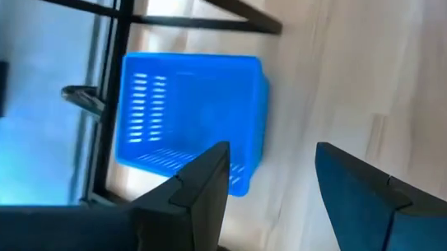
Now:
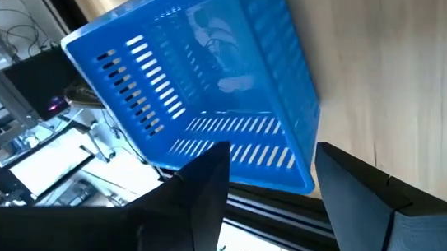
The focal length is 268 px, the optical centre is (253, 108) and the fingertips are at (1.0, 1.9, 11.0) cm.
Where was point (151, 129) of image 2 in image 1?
[133, 136]
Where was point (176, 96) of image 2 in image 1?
[161, 126]
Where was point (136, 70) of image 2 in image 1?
[150, 95]
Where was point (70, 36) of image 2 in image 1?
[131, 53]
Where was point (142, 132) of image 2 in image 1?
[127, 135]
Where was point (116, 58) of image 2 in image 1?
[147, 80]
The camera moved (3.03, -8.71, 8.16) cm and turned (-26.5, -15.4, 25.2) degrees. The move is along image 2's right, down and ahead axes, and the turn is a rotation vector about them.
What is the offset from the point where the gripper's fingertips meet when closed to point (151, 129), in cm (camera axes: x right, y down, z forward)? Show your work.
In image 1: (133, 136)
Lens distortion: small
With the camera's turn undone = (133, 136) rotated by (26.5, 15.4, -25.2) degrees = (204, 46)
Parallax in y = 46 - 129 = -83 px
Pixels from centre = 46 - 108 = -62 px
Depth = (focal length * move down - pixels from centre * move ahead) / parallax = (268 * (-8.71) - (-62) * 8.16) / (-83) = (-2334.28 - (-505.92)) / (-83) = -1828.36 / (-83) = 22.0 cm
Right of the camera ~ -8.5 cm
Down from the camera ~ 1.7 cm
Offset = (right, down, depth) - fingertips = (-8.5, 1.7, 22.0) - (1.0, 1.9, 11.0) = (-9.5, -0.2, 11.0) cm
Is that point where the fingertips would close? no
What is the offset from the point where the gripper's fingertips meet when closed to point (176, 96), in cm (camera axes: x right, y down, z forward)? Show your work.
In image 1: (161, 126)
Lens distortion: small
With the camera's turn undone = (161, 126) rotated by (26.5, 15.4, -25.2) degrees = (222, 25)
Parallax in y = 25 - 96 = -71 px
Pixels from centre = 25 - 108 = -83 px
Depth = (focal length * move down - pixels from centre * move ahead) / parallax = (268 * (-8.71) - (-83) * 8.16) / (-71) = (-2334.28 - (-677.28)) / (-71) = -1657 / (-71) = 23.3 cm
Right of the camera = (x - centre x) * depth / focal length = (176 - 253) * 23.3 / 268 = -6.7 cm
Down from the camera = (y - centre y) * depth / focal length = (96 - 108) * 23.3 / 268 = -1.0 cm
Offset = (right, down, depth) - fingertips = (-6.7, -1.0, 23.3) - (1.0, 1.9, 11.0) = (-7.7, -2.9, 12.3) cm
Is that point where the fingertips would close? no
